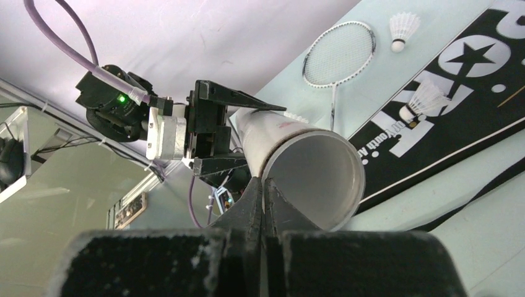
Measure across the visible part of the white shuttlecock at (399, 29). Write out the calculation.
Physical size: about 5.6 cm
Opposite edges: (389, 22), (409, 36)
Size in the image = sqrt((409 - 389)^2 + (36 - 22)^2) = 24 px
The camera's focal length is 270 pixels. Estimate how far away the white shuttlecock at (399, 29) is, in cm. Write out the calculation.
Depth = focal length * physical size / size in the image = 270 * 5.6 / 24 = 63.0 cm
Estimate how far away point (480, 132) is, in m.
0.417
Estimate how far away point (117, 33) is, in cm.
64.7
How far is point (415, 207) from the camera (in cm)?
42.8
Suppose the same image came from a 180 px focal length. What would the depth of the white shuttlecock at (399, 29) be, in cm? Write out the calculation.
Depth = focal length * physical size / size in the image = 180 * 5.6 / 24 = 42.0 cm
